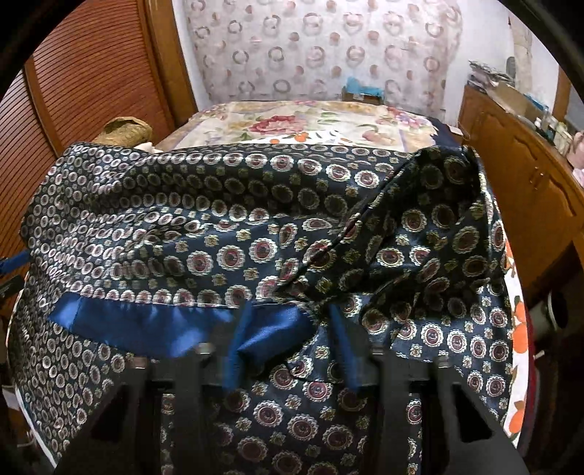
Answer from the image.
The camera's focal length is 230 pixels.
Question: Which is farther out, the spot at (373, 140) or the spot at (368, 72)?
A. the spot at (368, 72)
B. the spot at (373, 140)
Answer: A. the spot at (368, 72)

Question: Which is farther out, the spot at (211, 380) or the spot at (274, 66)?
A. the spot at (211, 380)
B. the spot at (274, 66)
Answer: B. the spot at (274, 66)

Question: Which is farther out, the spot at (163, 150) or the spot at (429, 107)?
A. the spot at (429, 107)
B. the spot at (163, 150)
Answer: A. the spot at (429, 107)

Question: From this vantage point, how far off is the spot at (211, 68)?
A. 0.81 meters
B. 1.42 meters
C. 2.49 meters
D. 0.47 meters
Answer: B. 1.42 meters

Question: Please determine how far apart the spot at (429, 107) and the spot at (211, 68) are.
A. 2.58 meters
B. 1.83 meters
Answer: B. 1.83 meters

